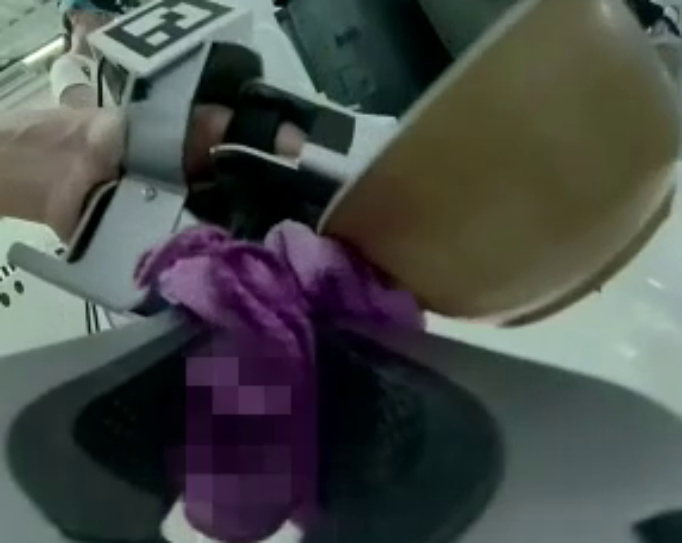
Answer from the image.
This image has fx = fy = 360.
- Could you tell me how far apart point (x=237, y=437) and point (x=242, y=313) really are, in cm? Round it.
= 4
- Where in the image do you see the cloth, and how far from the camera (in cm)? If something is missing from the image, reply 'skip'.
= (x=253, y=341), 10 centimeters
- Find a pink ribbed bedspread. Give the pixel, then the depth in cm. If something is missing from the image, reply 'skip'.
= skip
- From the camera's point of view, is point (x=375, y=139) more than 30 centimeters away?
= No
